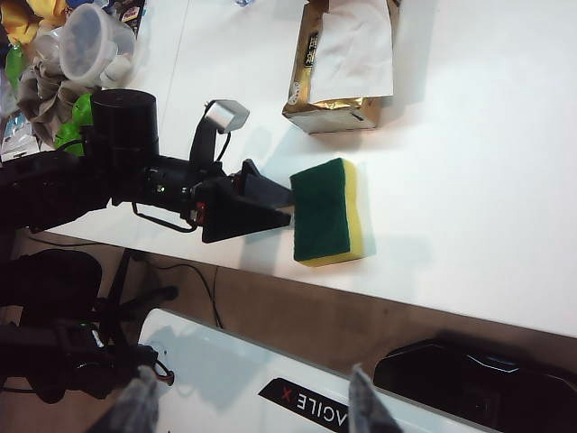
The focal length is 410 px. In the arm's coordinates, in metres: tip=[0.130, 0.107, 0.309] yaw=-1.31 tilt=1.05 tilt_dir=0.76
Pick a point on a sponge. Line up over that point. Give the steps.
Sponge: at (327, 225)
Spot straight below the gripper: (535, 364)
Offset right in the image ≈ -0.163 m
Offset up in the image ≈ 0.128 m
Image right, in the arm's axes = (cos(yaw), sin(yaw)) = (cos(-1.31), sin(-1.31)) = (0.258, -0.966)
Image up, in the arm's axes = (-sin(yaw), cos(yaw)) = (0.966, 0.258)
Move = offset right * image right + offset up * image up = -0.163 * (0.258, -0.966) + 0.128 * (0.966, 0.258) = (0.082, 0.190) m
New position = tip + move = (0.130, 0.107) + (0.082, 0.190) = (0.212, 0.297) m
Distance to move = sqrt(0.082^2 + 0.190^2) = 0.207 m
Lined up before the move (within 0.02 m)? 0.207 >= 0.02, so no
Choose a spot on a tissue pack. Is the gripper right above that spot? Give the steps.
Tissue pack: at (345, 113)
Spot straight below the gripper: (535, 364)
Offset right in the image ≈ -0.127 m
Offset up in the image ≈ 0.238 m
Image right, in the arm's axes = (cos(yaw), sin(yaw)) = (cos(-1.31), sin(-1.31)) = (0.258, -0.966)
Image up, in the arm's axes = (-sin(yaw), cos(yaw)) = (0.966, 0.258)
Move = offset right * image right + offset up * image up = -0.127 * (0.258, -0.966) + 0.238 * (0.966, 0.258) = (0.197, 0.184) m
New position = tip + move = (0.130, 0.107) + (0.197, 0.184) = (0.327, 0.291) m
Distance to move = sqrt(0.197^2 + 0.184^2) = 0.270 m
Lined up (within 0.02 m)? 0.270 >= 0.02, so no
